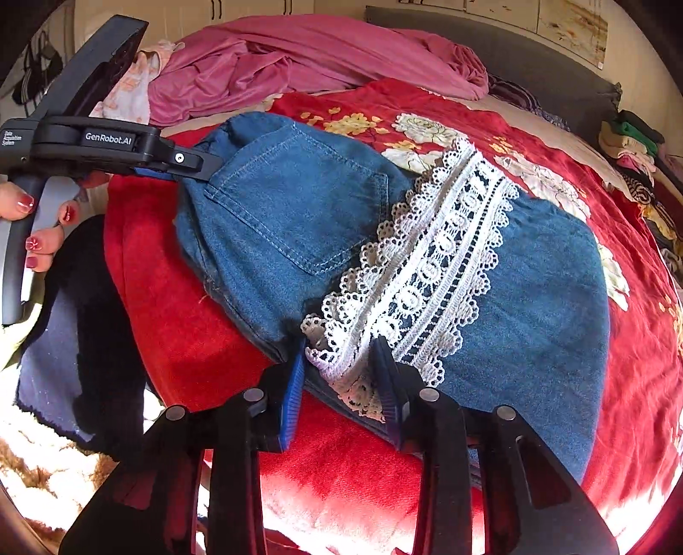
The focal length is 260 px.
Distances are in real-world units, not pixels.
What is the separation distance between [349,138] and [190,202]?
0.14 meters

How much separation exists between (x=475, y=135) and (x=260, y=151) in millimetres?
371

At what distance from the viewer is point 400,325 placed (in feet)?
0.39

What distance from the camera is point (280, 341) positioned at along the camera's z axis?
12.1cm

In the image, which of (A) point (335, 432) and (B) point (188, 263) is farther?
(B) point (188, 263)

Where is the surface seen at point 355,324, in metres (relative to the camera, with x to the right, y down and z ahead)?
(0.007, 0.019, 0.114)

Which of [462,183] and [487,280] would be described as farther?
[462,183]

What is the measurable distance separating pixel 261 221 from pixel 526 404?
17.2 cm

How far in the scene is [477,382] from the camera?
0.340 feet

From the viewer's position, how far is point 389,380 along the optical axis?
8.5 centimetres

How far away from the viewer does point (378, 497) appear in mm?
86

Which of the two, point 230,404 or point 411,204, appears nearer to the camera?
point 230,404

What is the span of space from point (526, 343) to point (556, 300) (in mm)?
44

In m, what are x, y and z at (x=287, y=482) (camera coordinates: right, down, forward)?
(-0.024, 0.094, 0.093)

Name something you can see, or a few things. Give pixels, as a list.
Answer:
- lace [427, 265]

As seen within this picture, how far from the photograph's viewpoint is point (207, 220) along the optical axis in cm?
13.8

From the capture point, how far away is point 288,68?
0.49 metres

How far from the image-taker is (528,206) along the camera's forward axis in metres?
0.16
